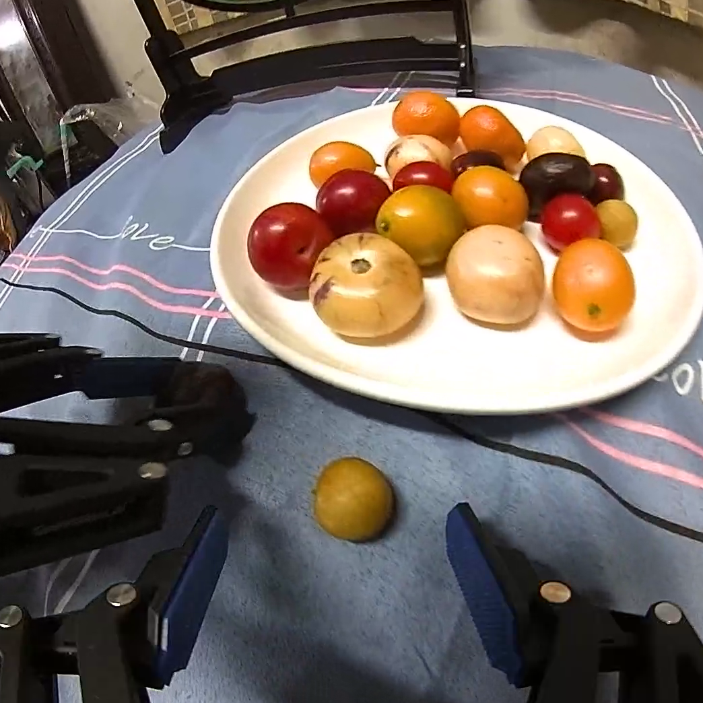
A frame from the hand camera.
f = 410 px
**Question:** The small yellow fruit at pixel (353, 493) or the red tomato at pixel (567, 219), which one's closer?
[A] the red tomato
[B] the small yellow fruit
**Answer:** B

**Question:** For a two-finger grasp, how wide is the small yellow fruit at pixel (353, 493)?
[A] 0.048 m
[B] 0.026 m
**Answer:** B

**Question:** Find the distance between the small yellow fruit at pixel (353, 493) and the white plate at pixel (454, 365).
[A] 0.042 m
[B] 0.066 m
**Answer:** B

